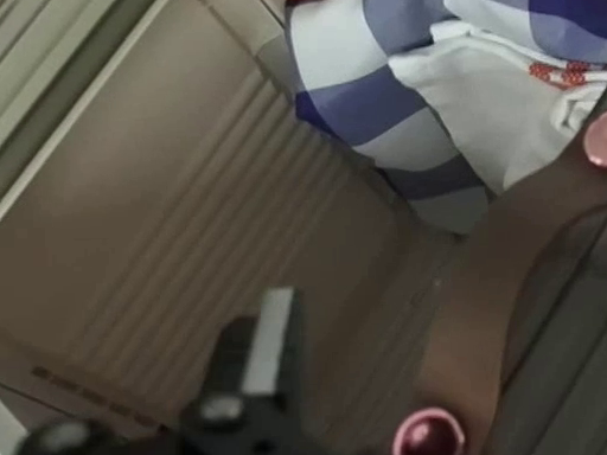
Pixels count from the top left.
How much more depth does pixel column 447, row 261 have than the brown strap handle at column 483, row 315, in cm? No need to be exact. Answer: Pixel column 447, row 261 is farther from the camera than the brown strap handle at column 483, row 315 by 36 cm.
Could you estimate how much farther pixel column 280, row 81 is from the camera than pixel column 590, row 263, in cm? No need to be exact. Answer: The camera's distance to pixel column 280, row 81 is greater than its distance to pixel column 590, row 263 by 25 cm.
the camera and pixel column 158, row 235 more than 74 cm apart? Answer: Nope
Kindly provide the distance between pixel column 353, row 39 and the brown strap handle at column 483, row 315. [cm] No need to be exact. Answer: The straight-line distance between pixel column 353, row 39 and the brown strap handle at column 483, row 315 is 23 cm.
